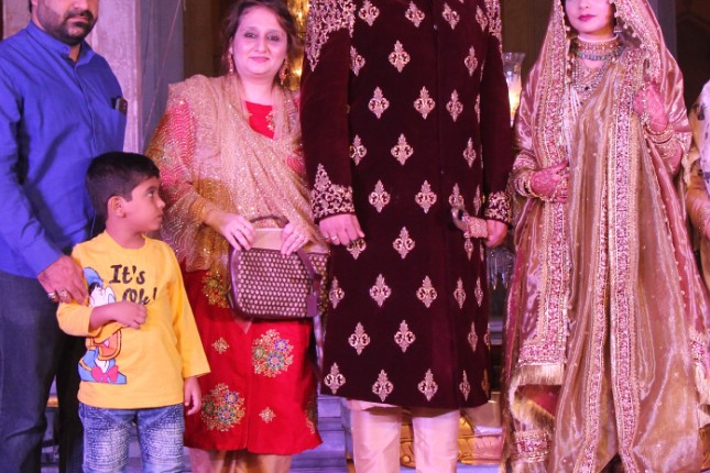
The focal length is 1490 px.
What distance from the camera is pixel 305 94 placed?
4.21 meters

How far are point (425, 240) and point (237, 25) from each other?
84 centimetres

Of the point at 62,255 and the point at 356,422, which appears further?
the point at 356,422

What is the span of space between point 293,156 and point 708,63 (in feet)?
46.3

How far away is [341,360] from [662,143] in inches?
44.7

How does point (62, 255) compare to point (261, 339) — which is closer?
point (62, 255)

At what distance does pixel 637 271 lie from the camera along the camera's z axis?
4306 mm

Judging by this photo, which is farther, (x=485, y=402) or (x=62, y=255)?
(x=485, y=402)

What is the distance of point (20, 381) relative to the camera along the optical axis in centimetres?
363

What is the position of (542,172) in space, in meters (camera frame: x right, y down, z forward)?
(0.55, -0.19, 4.36)

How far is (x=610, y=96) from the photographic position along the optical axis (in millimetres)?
4353

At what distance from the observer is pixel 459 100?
4.21 meters

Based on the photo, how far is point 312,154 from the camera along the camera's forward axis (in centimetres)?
414

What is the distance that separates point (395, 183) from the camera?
4.16 m

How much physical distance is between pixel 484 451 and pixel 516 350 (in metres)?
0.49

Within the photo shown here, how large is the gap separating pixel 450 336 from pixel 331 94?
0.75 meters

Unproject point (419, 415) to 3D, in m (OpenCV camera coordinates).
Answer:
(0.18, 0.50, 4.20)

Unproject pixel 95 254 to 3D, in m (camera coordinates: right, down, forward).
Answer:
(-0.64, 0.04, 3.69)

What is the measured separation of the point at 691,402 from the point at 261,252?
129 cm

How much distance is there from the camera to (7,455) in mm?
3627

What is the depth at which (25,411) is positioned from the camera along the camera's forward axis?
3.64 meters
